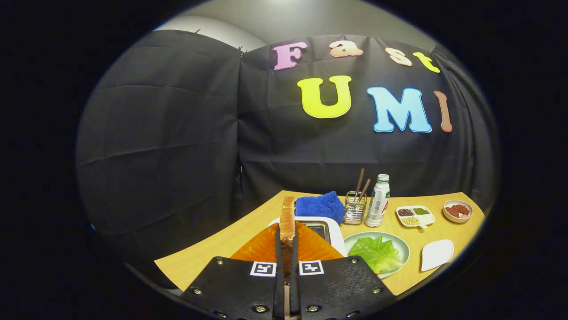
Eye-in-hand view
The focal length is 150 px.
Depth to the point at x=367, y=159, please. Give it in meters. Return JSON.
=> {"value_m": 0.663}
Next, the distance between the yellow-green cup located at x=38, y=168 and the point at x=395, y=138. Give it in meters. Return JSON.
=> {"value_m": null}
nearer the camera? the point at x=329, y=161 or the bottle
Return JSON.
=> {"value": "bottle"}
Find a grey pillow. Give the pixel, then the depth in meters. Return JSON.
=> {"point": null, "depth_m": null}
